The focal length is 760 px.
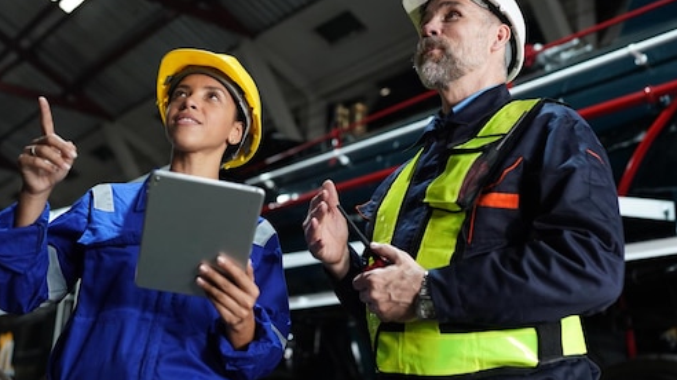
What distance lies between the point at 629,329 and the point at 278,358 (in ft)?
7.13

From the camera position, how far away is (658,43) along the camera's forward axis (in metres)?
3.03

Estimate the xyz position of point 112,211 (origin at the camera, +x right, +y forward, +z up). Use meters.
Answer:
(-0.58, 1.93, -0.05)

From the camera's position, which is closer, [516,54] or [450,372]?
[450,372]

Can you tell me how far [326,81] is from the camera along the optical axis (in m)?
12.6

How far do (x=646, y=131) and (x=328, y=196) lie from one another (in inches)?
75.5

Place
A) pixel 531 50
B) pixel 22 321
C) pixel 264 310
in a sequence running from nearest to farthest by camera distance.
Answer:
pixel 264 310, pixel 531 50, pixel 22 321

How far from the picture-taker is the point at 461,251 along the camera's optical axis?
166cm

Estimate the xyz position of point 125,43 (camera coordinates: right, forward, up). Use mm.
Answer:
(-3787, 13448, 2610)

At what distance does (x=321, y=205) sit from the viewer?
6.17 ft

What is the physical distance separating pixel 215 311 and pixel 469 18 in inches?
39.8

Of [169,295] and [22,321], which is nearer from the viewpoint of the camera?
[169,295]

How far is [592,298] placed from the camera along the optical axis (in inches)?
59.1

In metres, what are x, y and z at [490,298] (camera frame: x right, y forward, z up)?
(0.30, 1.50, -0.21)

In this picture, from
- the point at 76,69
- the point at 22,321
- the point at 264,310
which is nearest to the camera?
the point at 264,310

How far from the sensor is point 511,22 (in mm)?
2063

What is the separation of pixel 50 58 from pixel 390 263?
1492 cm

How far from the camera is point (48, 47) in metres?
14.7

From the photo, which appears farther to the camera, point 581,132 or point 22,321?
point 22,321

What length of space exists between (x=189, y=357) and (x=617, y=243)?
98 cm

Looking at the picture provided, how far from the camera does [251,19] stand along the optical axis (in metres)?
12.3

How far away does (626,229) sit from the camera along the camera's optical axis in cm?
310

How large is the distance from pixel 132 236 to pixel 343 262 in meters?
0.54
